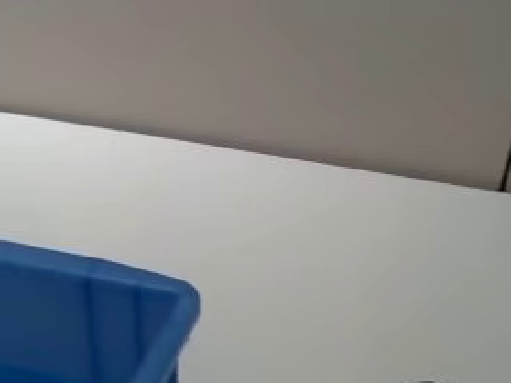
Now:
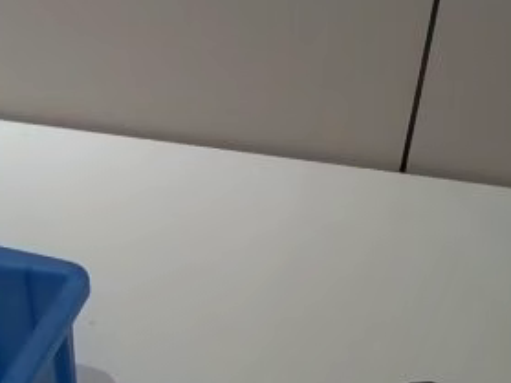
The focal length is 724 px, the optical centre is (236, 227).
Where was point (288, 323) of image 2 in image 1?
[394, 348]
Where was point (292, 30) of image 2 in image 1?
[396, 41]
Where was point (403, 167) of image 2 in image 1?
[503, 186]
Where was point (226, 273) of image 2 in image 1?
[327, 293]
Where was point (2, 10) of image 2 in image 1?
[101, 18]
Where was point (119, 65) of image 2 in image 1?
[216, 75]
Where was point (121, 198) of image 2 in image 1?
[217, 211]
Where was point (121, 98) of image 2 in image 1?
[216, 108]
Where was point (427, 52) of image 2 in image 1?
out of view
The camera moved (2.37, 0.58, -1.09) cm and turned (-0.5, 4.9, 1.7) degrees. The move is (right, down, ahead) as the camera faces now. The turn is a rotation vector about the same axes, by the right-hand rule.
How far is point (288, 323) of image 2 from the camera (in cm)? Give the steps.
Same point in image 1: (394, 348)
Lens distortion: small
With the camera's turn undone = (394, 348) rotated by (0.5, -4.9, -1.7) degrees = (333, 336)
Disparity in x = 333 - 288 = 45 px
Pixels from centre = 333 - 236 = 97 px
Depth = (focal length · move right - pixels from centre · move ahead) / disparity = (724 · 2.37 - 97 · (-1.09)) / 45 = (1715.88 - (-105.73)) / 45 = 1821.61 / 45 = 40.5 cm
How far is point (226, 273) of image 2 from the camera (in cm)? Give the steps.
Same point in image 1: (327, 293)
Lens distortion: small
With the camera's turn undone = (327, 293) rotated by (0.5, -4.9, -1.7) degrees = (266, 284)
Disparity in x = 266 - 226 = 40 px
Pixels from centre = 266 - 236 = 30 px
Depth = (focal length · move right - pixels from centre · move ahead) / disparity = (724 · 2.37 - 30 · (-1.09)) / 40 = (1715.88 - (-32.7)) / 40 = 1748.58 / 40 = 43.7 cm
